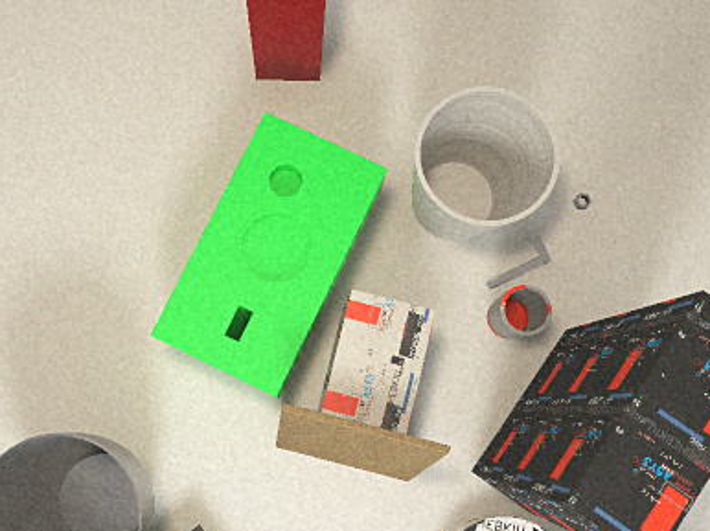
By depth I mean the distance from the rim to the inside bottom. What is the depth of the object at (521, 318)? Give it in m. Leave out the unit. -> 0.04
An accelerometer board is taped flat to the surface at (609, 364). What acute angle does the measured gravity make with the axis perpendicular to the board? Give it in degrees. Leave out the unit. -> 90
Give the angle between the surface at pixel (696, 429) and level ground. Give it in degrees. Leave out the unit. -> 0
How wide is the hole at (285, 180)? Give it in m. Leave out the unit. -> 0.02
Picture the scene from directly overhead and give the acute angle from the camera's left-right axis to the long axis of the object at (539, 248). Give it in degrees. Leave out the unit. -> 26
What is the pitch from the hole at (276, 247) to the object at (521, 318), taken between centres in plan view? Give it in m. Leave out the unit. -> 0.16
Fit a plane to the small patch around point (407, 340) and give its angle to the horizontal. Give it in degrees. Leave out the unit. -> 0
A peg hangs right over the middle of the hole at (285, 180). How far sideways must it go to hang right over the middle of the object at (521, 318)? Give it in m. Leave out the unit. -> 0.16
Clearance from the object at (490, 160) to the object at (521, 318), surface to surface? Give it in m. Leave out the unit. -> 0.04
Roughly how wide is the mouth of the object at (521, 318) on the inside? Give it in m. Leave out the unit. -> 0.03
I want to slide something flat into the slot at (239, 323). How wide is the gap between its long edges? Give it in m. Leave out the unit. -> 0.01
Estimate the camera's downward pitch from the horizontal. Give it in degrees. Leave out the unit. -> 78
